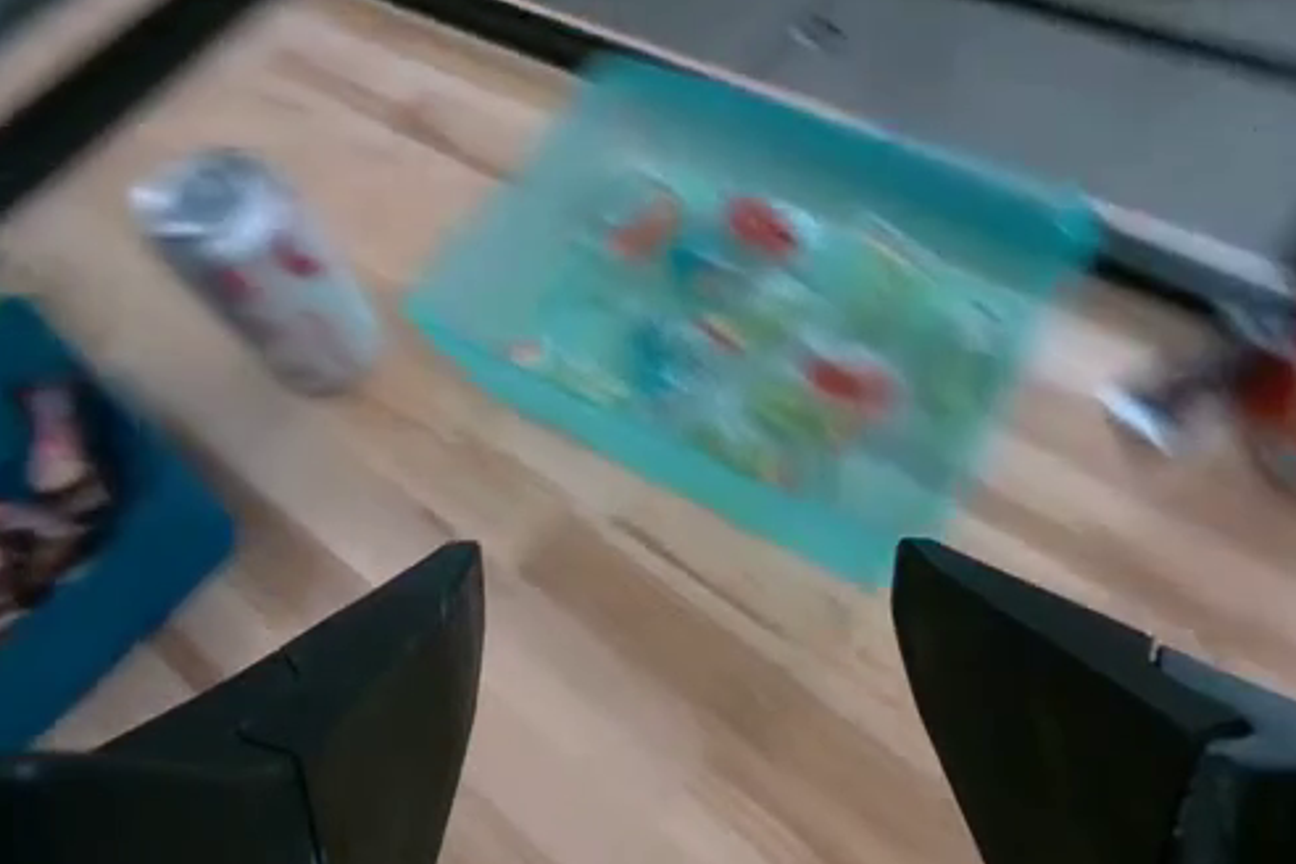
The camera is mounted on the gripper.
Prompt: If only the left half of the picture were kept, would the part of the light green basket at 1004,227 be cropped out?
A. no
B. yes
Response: B

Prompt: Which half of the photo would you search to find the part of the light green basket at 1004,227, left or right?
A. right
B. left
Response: A

